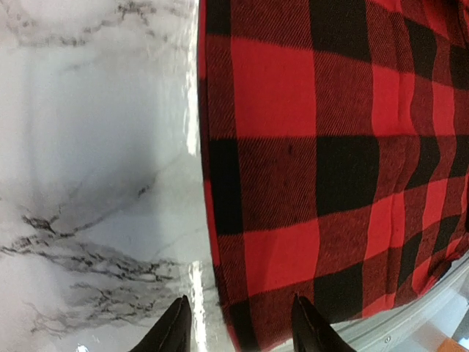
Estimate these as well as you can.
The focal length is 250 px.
Along the approach vector, what's the offset from the TCP to the cloth located at column 334, row 100?
(a) 8.3 cm
(b) 14.0 cm
(c) 5.0 cm
Answer:
c
The cloth located at column 334, row 100: lateral and vertical shift needed to align the TCP?
(a) right: 4.4 cm / up: 7.7 cm
(b) left: 4.4 cm / up: 7.7 cm
(c) left: 4.4 cm / down: 7.7 cm
(d) right: 4.4 cm / down: 7.7 cm
Answer:
a
